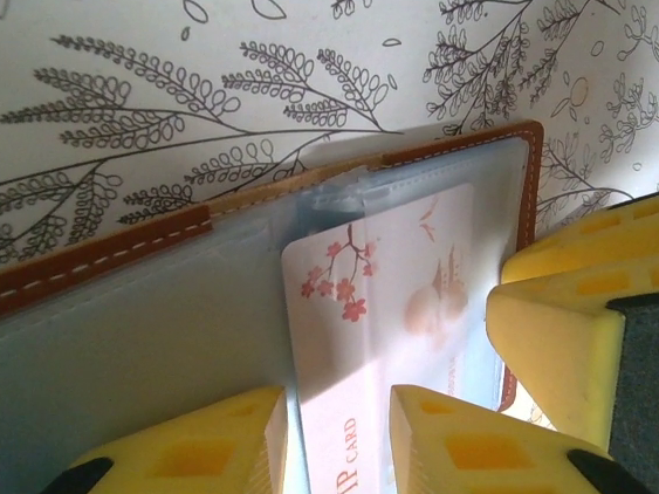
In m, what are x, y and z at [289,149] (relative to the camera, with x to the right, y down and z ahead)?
(-0.008, -0.020, 0.091)

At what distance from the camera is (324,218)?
0.089 meters

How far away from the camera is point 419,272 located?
11.0 cm

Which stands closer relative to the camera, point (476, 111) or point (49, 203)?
point (49, 203)

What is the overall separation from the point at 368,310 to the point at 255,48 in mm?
58

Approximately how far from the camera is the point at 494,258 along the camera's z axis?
0.130m

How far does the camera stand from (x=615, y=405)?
0.084m

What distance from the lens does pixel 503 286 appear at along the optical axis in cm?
11.2

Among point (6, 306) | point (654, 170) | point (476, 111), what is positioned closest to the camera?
point (6, 306)

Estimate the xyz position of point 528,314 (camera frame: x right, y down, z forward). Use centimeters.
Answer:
(4.3, 1.5, 9.9)

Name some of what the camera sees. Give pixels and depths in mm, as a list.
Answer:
- pale card [385, 296]: 104 mm

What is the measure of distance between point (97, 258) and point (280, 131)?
4.0cm

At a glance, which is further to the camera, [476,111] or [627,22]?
[627,22]

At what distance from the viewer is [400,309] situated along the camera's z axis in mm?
109

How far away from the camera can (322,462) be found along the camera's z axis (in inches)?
4.25

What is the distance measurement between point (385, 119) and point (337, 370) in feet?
0.187

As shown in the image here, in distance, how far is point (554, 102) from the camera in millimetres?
134
